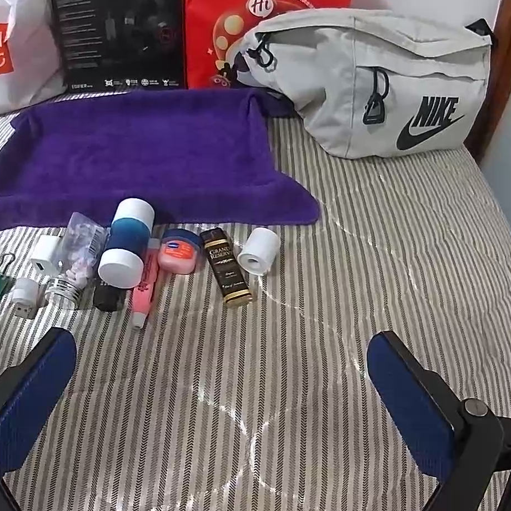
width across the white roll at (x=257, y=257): 28 mm
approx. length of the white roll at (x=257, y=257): 41 mm
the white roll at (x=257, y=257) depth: 280 mm
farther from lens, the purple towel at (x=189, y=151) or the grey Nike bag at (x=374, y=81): the purple towel
